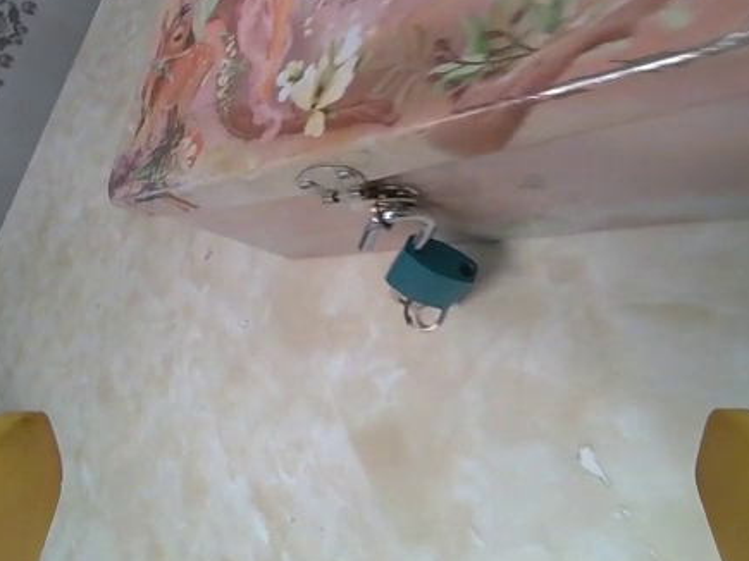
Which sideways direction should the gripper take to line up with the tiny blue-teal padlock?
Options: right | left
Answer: right
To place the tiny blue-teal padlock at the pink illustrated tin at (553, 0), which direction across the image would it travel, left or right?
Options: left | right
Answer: right
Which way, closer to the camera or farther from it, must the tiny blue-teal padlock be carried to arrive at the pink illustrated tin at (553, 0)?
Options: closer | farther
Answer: closer
